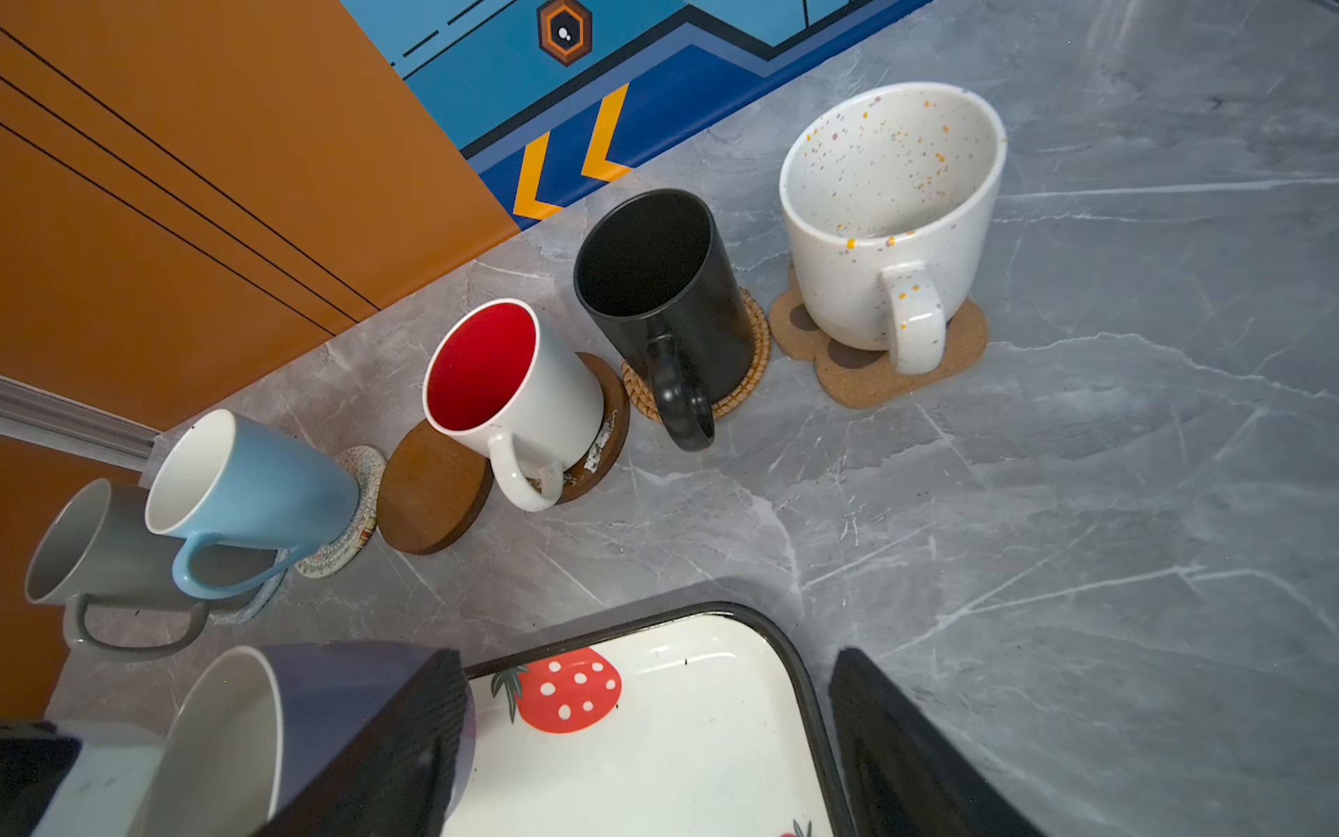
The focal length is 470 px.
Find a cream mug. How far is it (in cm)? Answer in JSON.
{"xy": [895, 167], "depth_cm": 25.0}
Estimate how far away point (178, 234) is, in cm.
44.9
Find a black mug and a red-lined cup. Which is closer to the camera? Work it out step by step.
Black mug: pixel (653, 277), depth: about 29.4 cm
Red-lined cup: pixel (537, 388), depth: about 25.7 cm
Depths: 25.7 < 29.4
Answer: red-lined cup
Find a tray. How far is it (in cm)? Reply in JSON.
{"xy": [653, 727], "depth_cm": 23.9}
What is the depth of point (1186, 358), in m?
0.22
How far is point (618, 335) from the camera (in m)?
0.24
